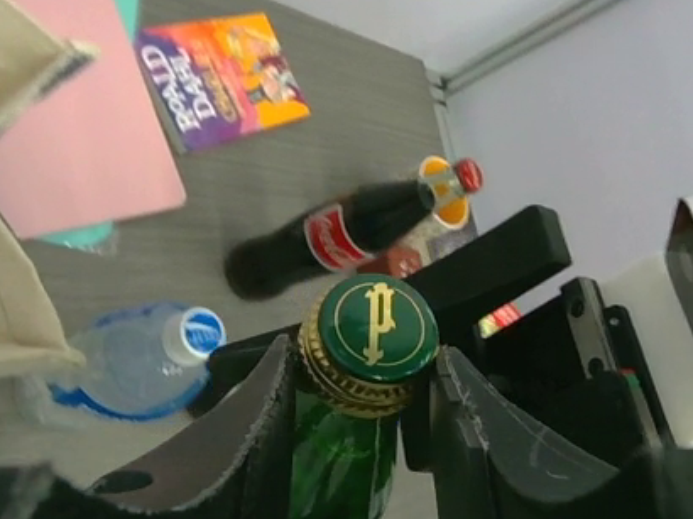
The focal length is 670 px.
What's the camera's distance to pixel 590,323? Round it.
about 19 centimeters

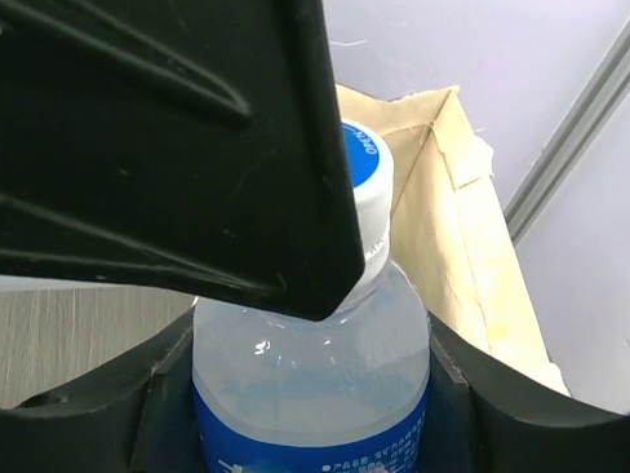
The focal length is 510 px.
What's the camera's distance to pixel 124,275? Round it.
about 6 centimeters

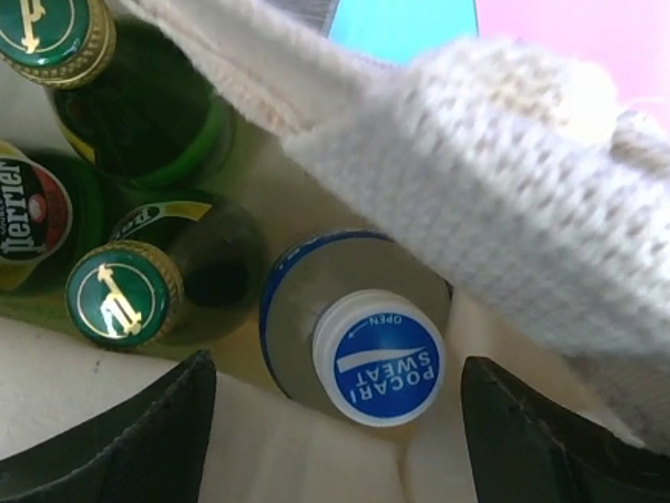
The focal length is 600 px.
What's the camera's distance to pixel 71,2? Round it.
about 15 centimeters

